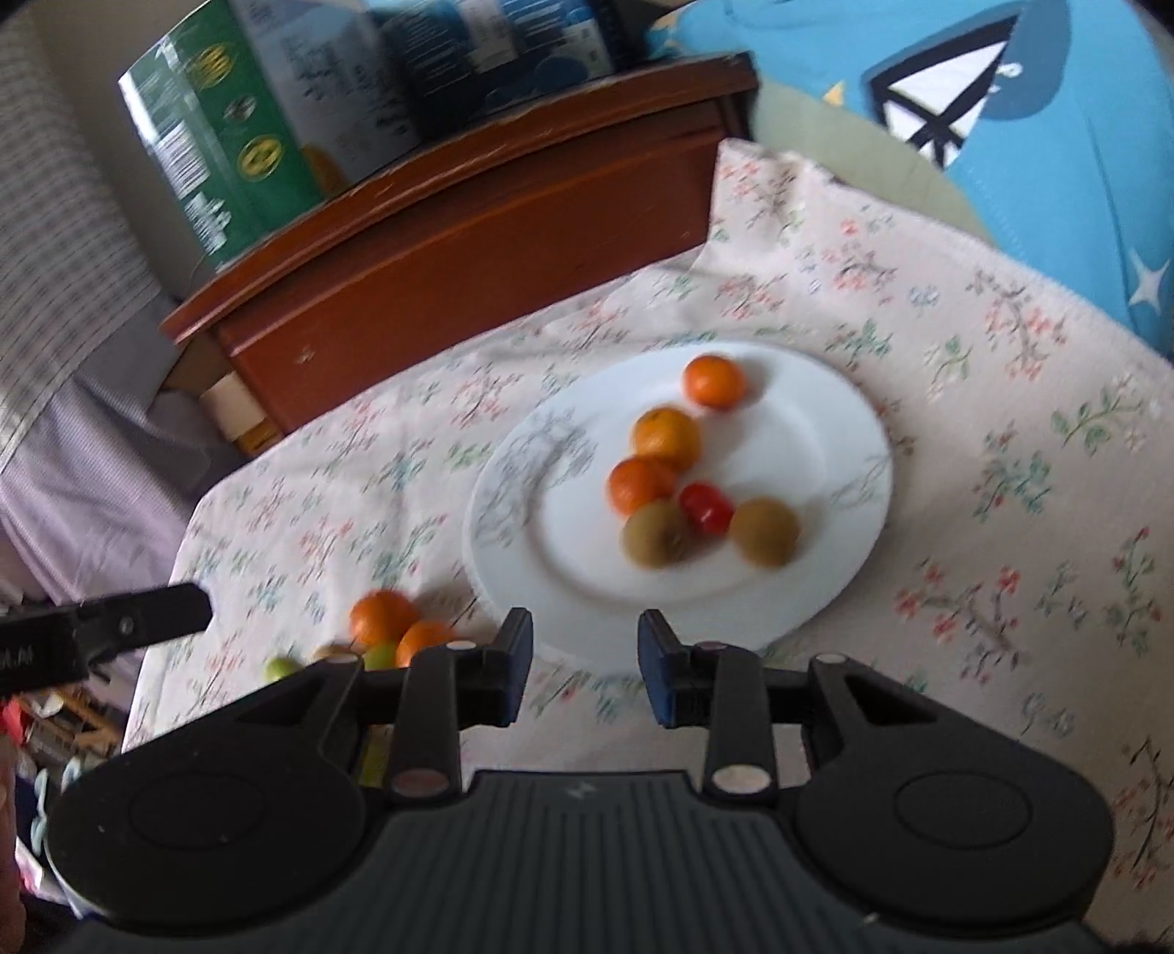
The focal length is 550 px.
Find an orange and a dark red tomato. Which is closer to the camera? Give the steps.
Orange: at (715, 382), depth ≈ 26.8 cm
Dark red tomato: at (706, 508), depth ≈ 21.9 cm
Depths: 21.9 < 26.8
Answer: dark red tomato
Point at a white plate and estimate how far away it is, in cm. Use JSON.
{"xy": [805, 442], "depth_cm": 24.5}
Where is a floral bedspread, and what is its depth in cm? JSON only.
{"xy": [1012, 591], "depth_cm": 16.0}
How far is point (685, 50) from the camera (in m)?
0.360
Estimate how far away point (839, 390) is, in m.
0.248
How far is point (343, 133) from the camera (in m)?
0.339
